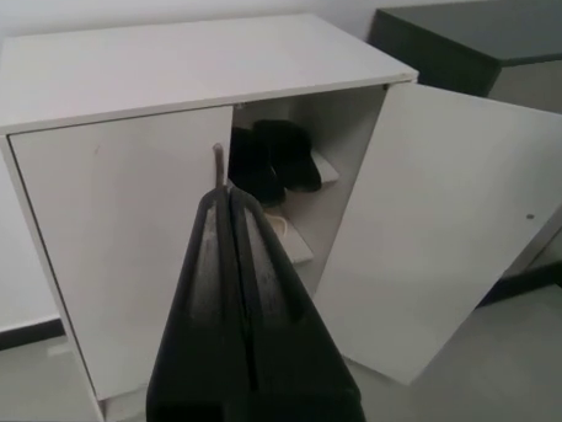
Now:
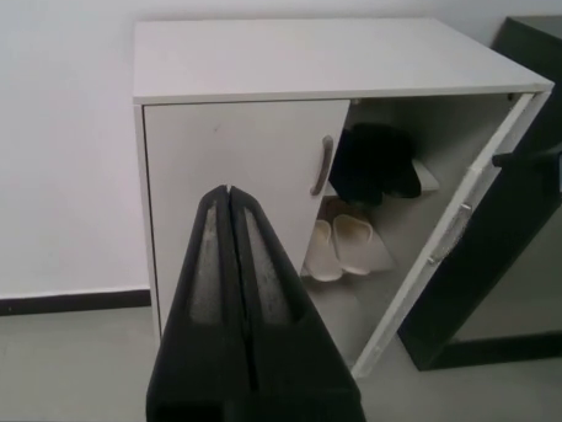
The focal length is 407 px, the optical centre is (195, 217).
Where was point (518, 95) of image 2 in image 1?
[391, 85]
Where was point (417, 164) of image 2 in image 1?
[316, 156]
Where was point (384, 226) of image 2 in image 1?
[297, 219]
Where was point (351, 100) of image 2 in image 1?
[234, 105]
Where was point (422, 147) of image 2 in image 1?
[319, 139]
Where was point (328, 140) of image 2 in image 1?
[218, 148]
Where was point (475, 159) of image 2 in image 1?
[367, 146]
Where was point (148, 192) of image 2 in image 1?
[34, 225]
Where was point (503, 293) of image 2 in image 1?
hidden
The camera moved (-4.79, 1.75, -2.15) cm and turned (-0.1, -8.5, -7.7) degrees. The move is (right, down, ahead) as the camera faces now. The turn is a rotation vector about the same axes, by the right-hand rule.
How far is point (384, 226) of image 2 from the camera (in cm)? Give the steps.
Match in image 1: (297, 219)
Lens distortion: small
Without the rotation = (297, 219) rotated by (0.1, 8.5, 7.7) degrees = (363, 237)
Parallax in x = 363 - 384 = -21 px
Pixels from centre = 363 - 195 = 168 px
Depth = (focal length × move right - pixels from centre × move ahead) / parallax = (407 × (-4.79) - 168 × (-2.15)) / (-21) = (-1949.53 - (-361.2)) / (-21) = -1588.33 / (-21) = 75.6 cm
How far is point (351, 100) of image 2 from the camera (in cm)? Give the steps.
Match in image 1: (234, 105)
Lens distortion: small
Without the rotation = (234, 105) rotated by (0.1, 8.5, 7.7) degrees = (311, 112)
Parallax in x = 311 - 351 = -40 px
Pixels from centre = 311 - 195 = 116 px
Depth = (focal length × move right - pixels from centre × move ahead) / parallax = (407 × (-4.79) - 116 × (-2.15)) / (-40) = (-1949.53 - (-249.4)) / (-40) = -1700.13 / (-40) = 42.5 cm
